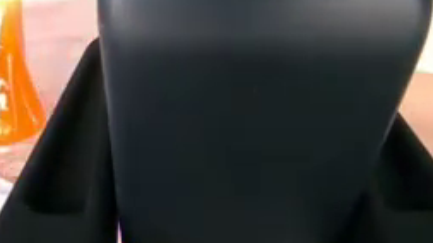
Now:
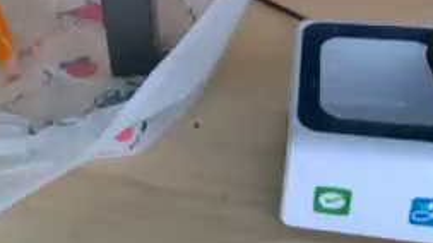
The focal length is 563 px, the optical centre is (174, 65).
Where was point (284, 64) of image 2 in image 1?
hidden
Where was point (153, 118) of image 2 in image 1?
hidden
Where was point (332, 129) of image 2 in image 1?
out of view
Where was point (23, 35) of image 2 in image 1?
hidden
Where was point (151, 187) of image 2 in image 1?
out of view
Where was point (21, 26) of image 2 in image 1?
hidden
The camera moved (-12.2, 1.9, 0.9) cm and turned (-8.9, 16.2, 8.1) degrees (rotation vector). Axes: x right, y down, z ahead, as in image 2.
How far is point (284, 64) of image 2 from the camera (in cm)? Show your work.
In image 1: hidden, so can't triangulate
Depth by eye ≈ 44.4 cm
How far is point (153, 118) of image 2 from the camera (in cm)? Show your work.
In image 1: hidden, so can't triangulate
Depth by eye ≈ 36.9 cm
